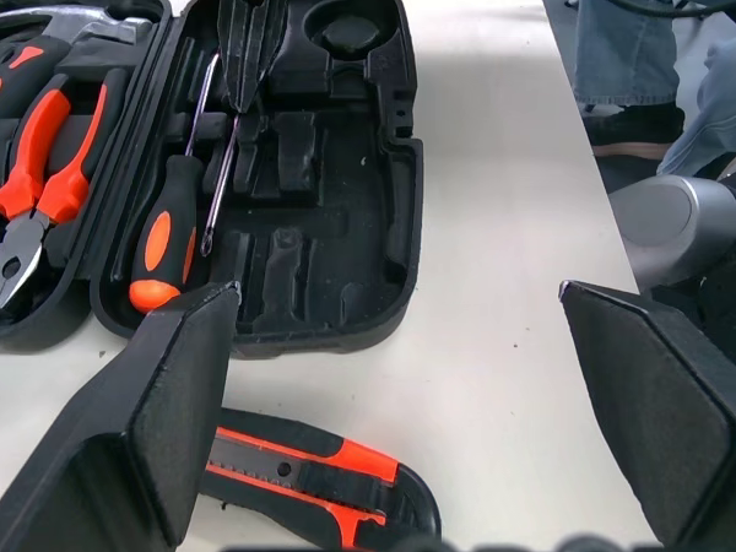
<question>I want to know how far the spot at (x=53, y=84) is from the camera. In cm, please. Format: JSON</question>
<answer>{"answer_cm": 26.7}</answer>
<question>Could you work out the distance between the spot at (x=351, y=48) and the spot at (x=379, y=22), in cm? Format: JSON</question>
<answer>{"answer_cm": 3.1}</answer>
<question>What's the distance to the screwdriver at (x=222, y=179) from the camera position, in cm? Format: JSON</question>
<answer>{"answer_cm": 23.8}</answer>
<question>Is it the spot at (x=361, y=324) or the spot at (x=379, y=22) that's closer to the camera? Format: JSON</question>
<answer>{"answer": "spot at (x=361, y=324)"}</answer>
